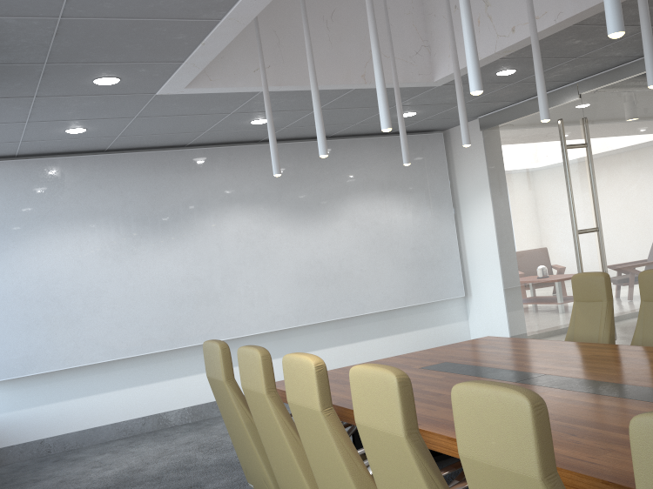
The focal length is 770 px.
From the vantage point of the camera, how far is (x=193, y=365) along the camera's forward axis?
9943 mm

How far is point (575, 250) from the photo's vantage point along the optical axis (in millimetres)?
9112

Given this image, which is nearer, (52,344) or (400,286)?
(52,344)

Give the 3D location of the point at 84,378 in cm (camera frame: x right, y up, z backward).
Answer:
(-290, -162, -939)

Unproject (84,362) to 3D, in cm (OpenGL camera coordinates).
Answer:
(-283, -139, -921)

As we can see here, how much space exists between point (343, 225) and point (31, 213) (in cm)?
398

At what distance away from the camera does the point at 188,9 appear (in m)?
4.83

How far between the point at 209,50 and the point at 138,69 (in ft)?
2.18

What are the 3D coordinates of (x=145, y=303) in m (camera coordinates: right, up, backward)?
(-2.20, -0.72, -9.54)

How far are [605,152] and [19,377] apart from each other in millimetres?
7161

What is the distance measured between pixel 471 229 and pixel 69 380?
19.3ft

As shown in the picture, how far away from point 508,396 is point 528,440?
15cm

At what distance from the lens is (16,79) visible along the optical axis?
5.94 metres

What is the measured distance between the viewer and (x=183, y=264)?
32.0 feet

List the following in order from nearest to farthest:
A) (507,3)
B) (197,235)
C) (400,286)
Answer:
(507,3) < (197,235) < (400,286)

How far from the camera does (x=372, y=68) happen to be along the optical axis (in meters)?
7.64

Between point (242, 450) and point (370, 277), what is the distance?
5.61 meters

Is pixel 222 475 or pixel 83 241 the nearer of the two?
pixel 222 475

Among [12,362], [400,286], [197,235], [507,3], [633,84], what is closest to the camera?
[507,3]

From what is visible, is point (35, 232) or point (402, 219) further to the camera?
point (402, 219)

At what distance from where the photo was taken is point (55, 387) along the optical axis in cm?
926

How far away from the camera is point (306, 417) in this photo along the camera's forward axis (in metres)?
3.92

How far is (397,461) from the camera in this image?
10.2ft
